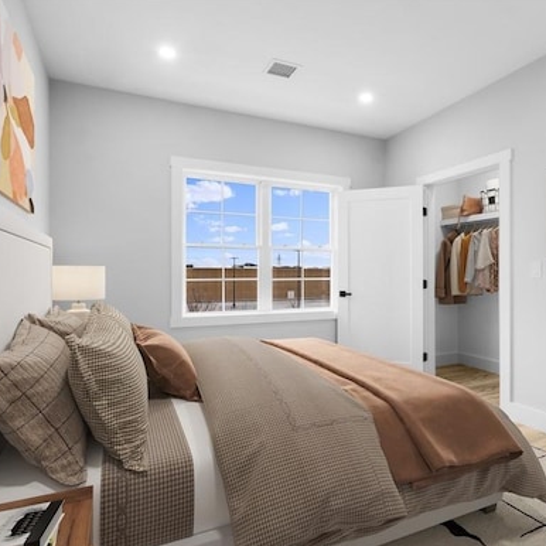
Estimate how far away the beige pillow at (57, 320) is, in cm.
178.5
